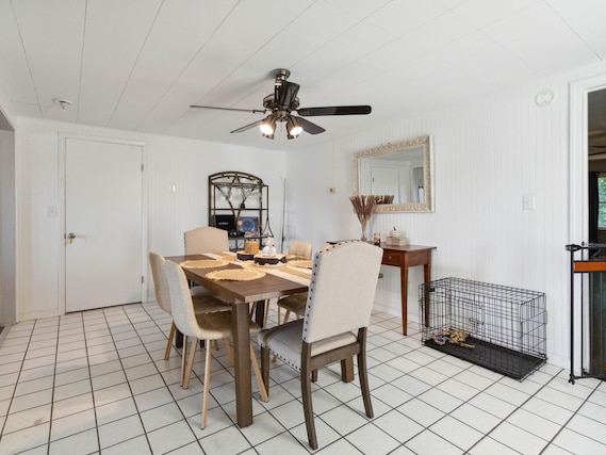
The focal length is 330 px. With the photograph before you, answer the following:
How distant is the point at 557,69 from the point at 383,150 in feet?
5.22

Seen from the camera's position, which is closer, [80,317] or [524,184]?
[524,184]

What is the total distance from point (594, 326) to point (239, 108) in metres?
3.63

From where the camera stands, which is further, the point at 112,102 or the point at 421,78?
the point at 112,102

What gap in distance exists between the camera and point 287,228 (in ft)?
17.5

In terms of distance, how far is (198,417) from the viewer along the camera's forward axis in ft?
6.06

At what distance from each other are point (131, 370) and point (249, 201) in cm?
302

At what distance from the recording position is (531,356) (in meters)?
2.66

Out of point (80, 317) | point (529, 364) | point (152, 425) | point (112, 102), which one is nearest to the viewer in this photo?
point (152, 425)

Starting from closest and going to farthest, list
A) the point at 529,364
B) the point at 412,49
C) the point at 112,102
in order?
the point at 412,49 < the point at 529,364 < the point at 112,102

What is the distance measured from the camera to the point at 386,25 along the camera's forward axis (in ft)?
6.05

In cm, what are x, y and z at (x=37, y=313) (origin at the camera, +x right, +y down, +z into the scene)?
(-292, 95, 355)

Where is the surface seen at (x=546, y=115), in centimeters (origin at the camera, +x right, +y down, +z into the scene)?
(184, -85, 261)

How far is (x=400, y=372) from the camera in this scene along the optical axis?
241 centimetres

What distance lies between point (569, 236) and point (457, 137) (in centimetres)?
121

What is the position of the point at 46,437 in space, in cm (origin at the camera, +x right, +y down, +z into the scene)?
(-131, 107, 165)

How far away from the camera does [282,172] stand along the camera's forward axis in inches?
211

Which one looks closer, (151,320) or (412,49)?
(412,49)

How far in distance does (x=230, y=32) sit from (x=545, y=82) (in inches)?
93.1

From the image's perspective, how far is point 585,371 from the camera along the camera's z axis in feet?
7.99

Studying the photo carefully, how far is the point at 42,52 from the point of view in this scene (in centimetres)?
207

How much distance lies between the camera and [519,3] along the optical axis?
1.69m

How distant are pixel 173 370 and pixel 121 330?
113 cm
